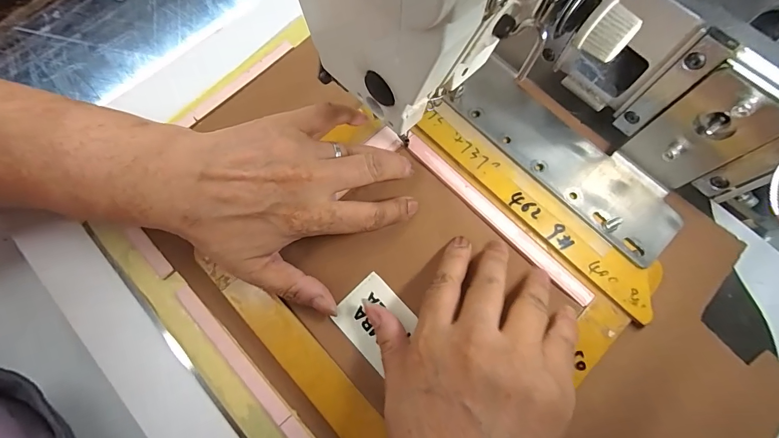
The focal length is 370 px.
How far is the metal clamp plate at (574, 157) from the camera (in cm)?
26.1
